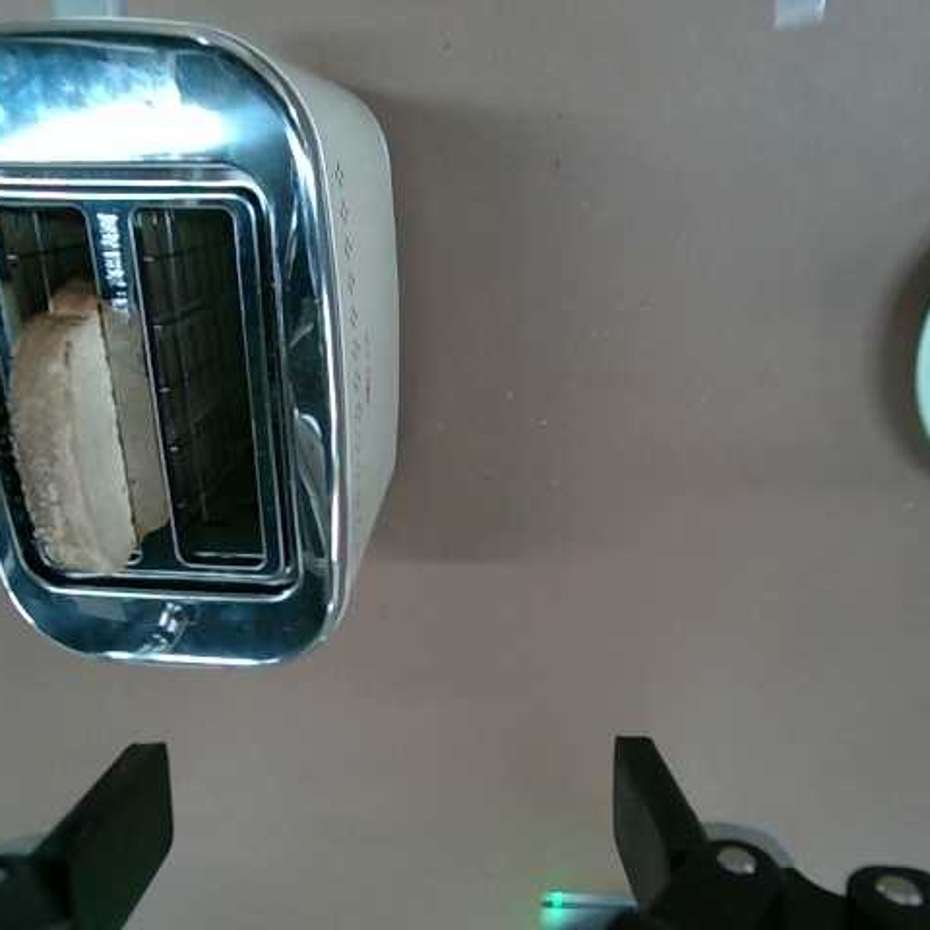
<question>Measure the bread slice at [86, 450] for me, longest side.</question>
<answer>About 10.2cm</answer>
